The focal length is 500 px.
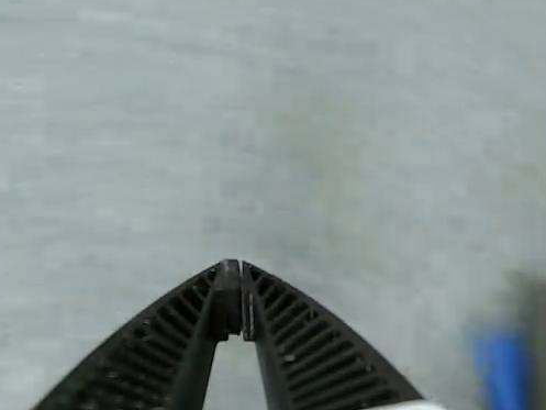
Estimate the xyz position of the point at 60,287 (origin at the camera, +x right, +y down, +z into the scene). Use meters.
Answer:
(-0.123, 0.048, 0.289)

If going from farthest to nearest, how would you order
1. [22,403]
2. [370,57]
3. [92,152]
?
[370,57]
[92,152]
[22,403]

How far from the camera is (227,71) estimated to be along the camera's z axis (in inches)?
13.76

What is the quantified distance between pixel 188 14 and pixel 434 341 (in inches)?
10.96

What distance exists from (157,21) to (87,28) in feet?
0.158

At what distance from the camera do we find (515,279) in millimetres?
344

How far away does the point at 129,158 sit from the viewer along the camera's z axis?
1.044 feet

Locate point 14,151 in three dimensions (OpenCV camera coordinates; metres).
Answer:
(-0.160, -0.033, 0.307)

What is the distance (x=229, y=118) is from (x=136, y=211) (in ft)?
0.292

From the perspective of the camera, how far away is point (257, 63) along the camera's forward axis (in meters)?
0.356

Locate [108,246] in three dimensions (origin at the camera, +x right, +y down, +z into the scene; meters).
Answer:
(-0.099, 0.025, 0.300)

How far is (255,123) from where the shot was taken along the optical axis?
34.2 centimetres

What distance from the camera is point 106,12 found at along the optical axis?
1.139ft

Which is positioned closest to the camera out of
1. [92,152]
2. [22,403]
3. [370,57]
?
[22,403]

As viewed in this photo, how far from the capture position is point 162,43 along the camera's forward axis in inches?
13.66

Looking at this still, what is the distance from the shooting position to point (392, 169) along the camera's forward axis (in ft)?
1.148

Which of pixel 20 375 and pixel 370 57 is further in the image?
pixel 370 57

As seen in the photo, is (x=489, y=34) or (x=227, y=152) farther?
(x=489, y=34)

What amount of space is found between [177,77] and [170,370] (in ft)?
0.920

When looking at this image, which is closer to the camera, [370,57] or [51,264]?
[51,264]

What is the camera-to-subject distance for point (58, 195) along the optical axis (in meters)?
0.303

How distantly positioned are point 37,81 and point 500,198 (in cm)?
32.6

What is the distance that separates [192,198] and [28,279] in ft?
0.348
